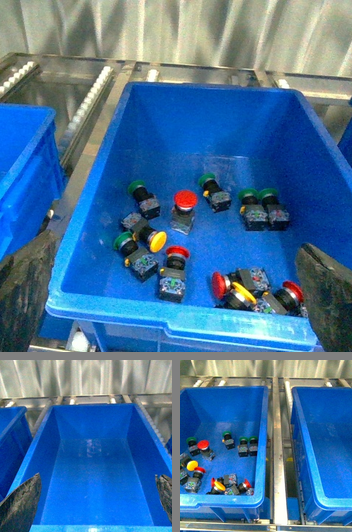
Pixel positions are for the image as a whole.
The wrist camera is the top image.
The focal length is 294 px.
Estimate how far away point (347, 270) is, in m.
0.08
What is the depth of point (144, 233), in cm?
48.3
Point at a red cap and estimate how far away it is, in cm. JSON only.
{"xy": [185, 198], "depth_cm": 52.0}
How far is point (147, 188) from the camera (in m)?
0.62
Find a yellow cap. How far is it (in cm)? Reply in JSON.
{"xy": [157, 240], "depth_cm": 47.0}
